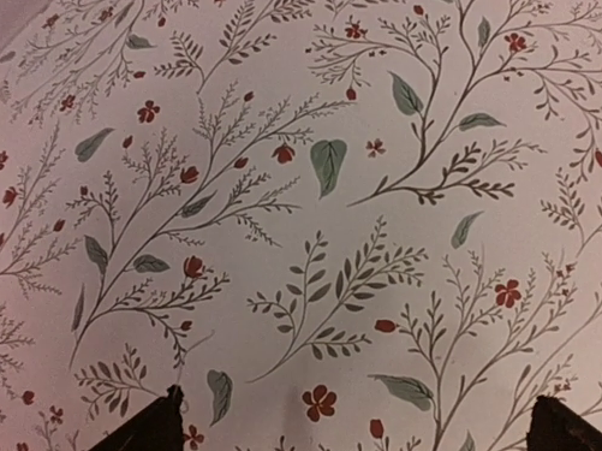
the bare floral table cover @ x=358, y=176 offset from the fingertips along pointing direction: 5.5 inches
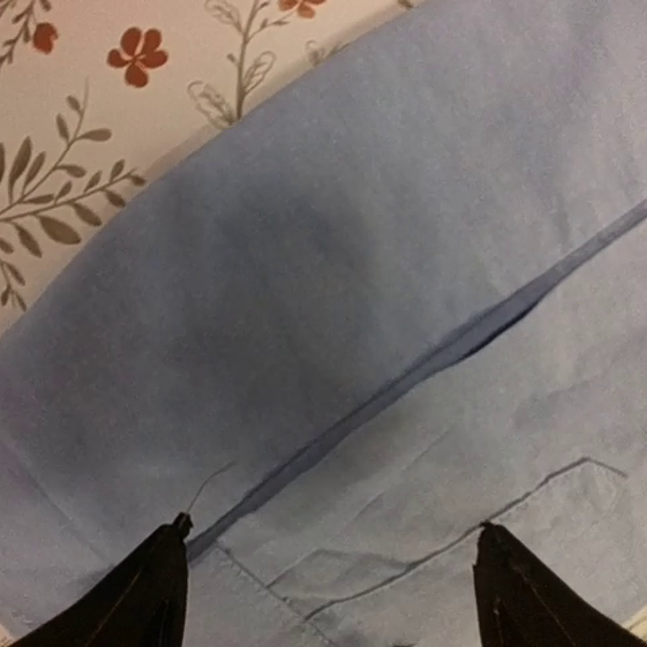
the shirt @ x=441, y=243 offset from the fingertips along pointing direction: 2.0 inches
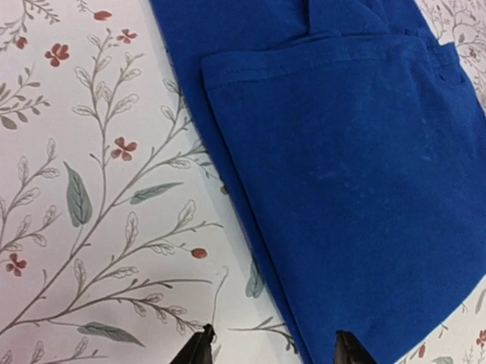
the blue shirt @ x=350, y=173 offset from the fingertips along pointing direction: 4.5 inches
